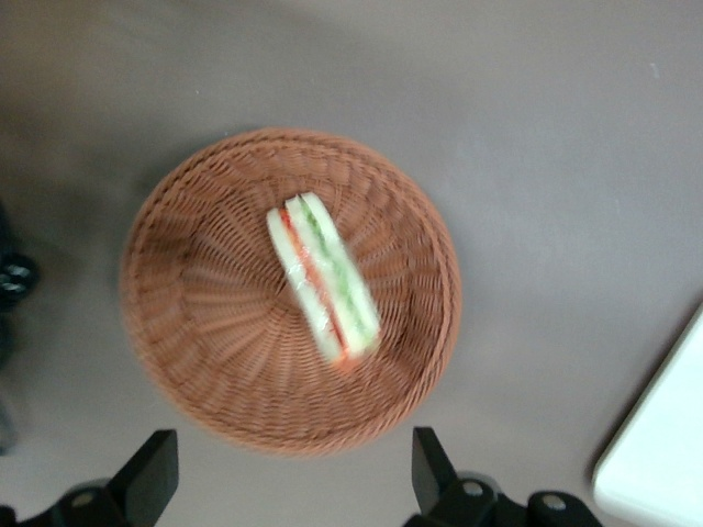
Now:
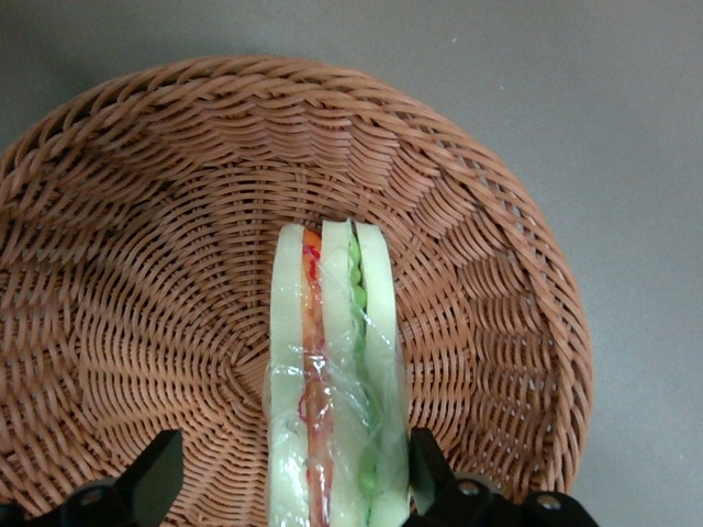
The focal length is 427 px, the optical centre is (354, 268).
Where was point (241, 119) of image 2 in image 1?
[225, 170]
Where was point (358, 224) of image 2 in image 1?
[302, 195]
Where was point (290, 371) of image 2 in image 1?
[294, 273]
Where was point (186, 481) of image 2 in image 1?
[278, 368]
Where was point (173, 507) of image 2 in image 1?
[277, 386]
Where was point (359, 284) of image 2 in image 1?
[312, 223]
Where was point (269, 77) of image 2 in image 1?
[230, 147]
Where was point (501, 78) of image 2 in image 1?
[346, 87]
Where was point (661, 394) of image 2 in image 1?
[517, 218]
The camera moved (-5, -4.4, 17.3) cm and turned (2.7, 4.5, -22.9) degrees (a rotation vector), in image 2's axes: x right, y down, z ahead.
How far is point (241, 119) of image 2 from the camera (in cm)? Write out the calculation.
Match in image 1: (225, 170)
Lens distortion: small
With the camera's turn undone = (225, 170) rotated by (-2.7, -4.5, 22.9) degrees = (236, 139)
Parallax in y = 139 - 119 = 20 px
Pixels from centre = 139 - 268 = -129 px
Depth = (focal length * move down - pixels from centre * move ahead) / parallax = (427 * (-4.4) - (-129) * 17.3) / 20 = (-1878.8 - (-2231.7)) / 20 = 352.9 / 20 = 17.6 cm
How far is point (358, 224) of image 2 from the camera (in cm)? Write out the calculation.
Match in image 1: (302, 195)
Lens distortion: small
With the camera's turn undone = (302, 195) rotated by (-2.7, -4.5, 22.9) degrees = (298, 193)
Parallax in x = 298 - 358 = -60 px
Pixels from centre = 298 - 354 = -56 px
Depth = (focal length * move right - pixels from centre * move ahead) / parallax = (427 * (-5) - (-56) * 17.3) / (-60) = (-2135 - (-968.8)) / (-60) = -1166.2 / (-60) = 19.4 cm
